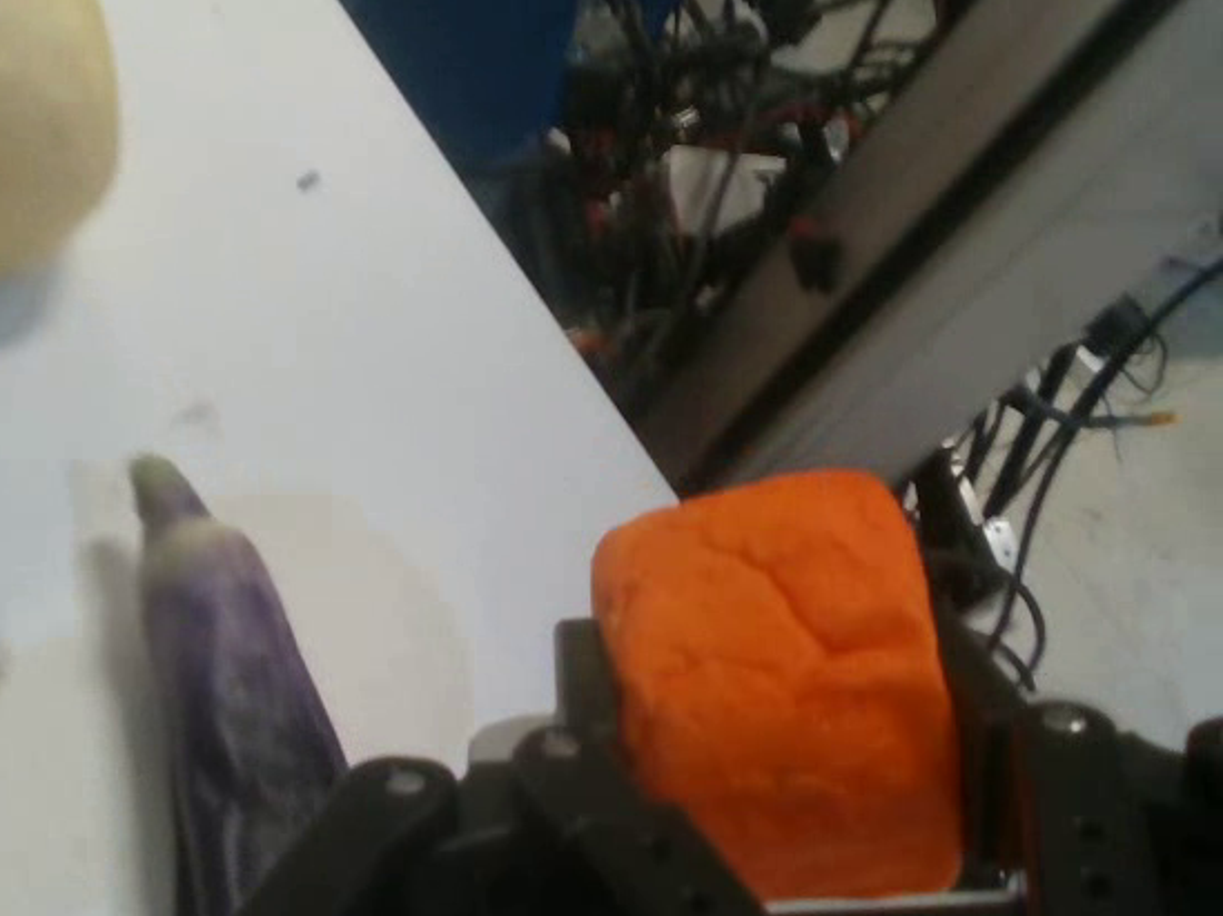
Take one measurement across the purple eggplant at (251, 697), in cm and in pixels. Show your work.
True span ~ 2.8 cm
Edges: (164, 707), (314, 690)
Span in the image = sqrt((314 - 164)**2 + (707 - 690)**2) = 151 px
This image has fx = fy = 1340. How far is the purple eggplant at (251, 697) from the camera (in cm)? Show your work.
Distance from the camera = focal length * true span / span in the image = 1340 * 2.8 / 151 = 24.8 cm
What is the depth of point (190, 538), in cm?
27.2
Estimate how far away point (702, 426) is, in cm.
67.2
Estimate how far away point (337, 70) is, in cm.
40.3
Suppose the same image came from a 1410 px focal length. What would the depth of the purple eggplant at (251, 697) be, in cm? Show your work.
Distance from the camera = focal length * true span / span in the image = 1410 * 2.8 / 151 = 26.1 cm
